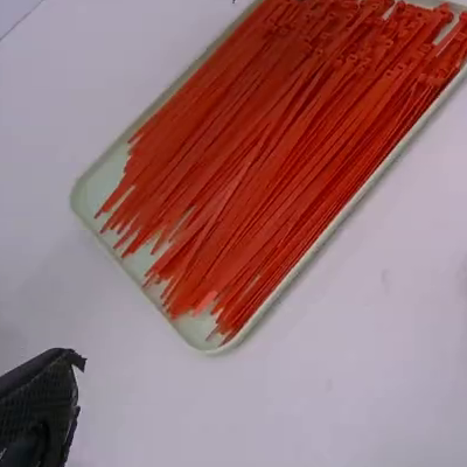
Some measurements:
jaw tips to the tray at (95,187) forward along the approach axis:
35.4 centimetres
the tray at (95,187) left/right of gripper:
left
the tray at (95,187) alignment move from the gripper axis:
left 20.5 centimetres / down 11.3 centimetres
